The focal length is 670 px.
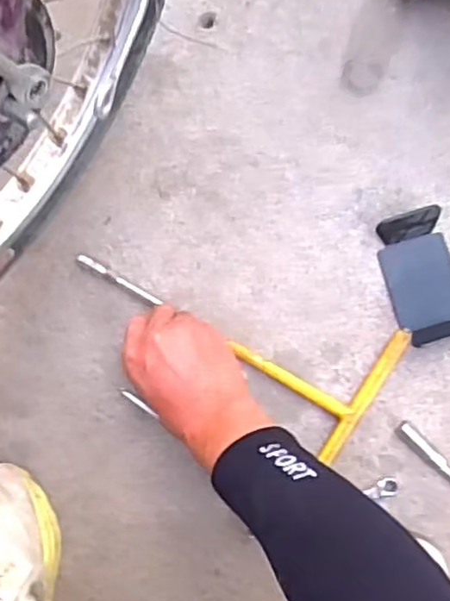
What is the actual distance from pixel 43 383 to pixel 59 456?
0.227 ft

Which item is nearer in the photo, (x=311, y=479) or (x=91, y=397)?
(x=311, y=479)

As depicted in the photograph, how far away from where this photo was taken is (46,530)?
0.582 meters

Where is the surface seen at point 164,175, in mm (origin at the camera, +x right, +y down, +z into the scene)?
(-55, -113, 604)

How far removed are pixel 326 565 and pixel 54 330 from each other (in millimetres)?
342

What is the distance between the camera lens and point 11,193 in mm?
529

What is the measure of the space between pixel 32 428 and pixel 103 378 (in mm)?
81

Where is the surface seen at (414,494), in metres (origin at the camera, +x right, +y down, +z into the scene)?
(0.169, 0.173, 0.594)

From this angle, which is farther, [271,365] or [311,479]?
[271,365]

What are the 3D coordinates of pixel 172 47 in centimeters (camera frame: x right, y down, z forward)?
(-4.7, -22.8, 60.9)

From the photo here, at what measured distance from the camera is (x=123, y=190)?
1.983 feet

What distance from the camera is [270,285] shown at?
598 millimetres

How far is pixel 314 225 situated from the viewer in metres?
0.596

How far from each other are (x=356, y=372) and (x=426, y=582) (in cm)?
27.3

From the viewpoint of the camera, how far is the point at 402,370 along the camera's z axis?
0.591 meters

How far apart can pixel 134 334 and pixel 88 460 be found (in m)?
0.147

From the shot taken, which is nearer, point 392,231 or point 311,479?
point 311,479

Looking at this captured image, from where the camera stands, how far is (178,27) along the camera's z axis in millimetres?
610

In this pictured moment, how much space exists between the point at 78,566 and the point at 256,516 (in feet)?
0.892

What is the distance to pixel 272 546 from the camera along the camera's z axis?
0.387 metres

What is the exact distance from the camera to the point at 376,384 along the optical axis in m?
0.591
